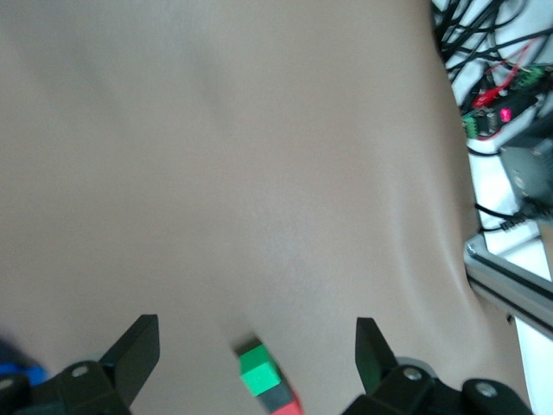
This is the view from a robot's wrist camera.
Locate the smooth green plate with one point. I don't see any smooth green plate in this image.
